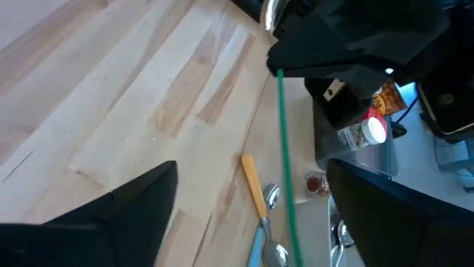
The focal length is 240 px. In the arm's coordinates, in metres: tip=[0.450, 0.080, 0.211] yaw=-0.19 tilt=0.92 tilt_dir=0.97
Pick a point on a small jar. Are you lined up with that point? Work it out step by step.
Small jar: pixel (317, 183)
Going straight down, the gripper lands at: (157, 221)
Offset right in the image: about 0.248 m
Offset up in the image: about 0.070 m
Image right, in the arm's axes = (cos(yaw), sin(yaw)) = (cos(-0.19), sin(-0.19)) = (0.982, -0.189)
Image up, in the arm's axes = (-sin(yaw), cos(yaw)) = (0.189, 0.982)
Move = offset right * image right + offset up * image up = 0.248 * (0.982, -0.189) + 0.070 * (0.189, 0.982) = (0.257, 0.022) m
Goal = tip + move = (0.450, 0.080) + (0.257, 0.022) = (0.707, 0.102) m
Length of the move = sqrt(0.257^2 + 0.022^2) = 0.258 m
Lined up (within 0.02 m)? 0.258 >= 0.02, so no
